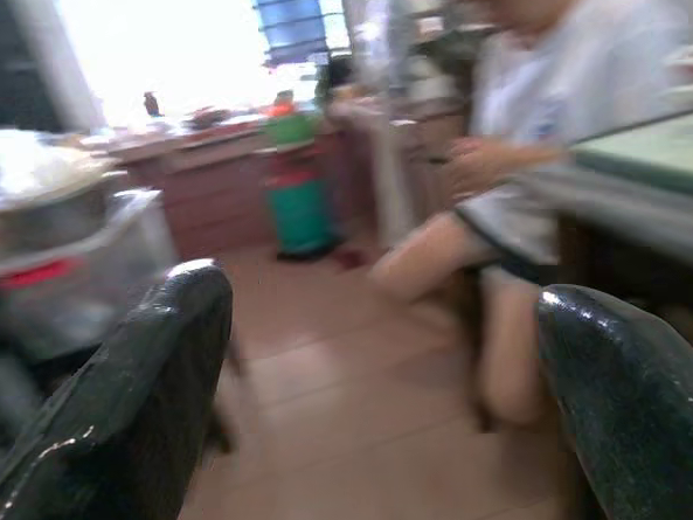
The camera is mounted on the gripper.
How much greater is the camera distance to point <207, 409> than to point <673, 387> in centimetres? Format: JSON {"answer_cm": 2}
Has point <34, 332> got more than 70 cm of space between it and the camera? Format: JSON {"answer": true}
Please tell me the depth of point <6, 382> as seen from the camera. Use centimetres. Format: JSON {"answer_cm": 92}
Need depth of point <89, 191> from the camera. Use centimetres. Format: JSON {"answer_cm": 102}
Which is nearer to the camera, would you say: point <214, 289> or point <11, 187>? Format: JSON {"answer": "point <214, 289>"}
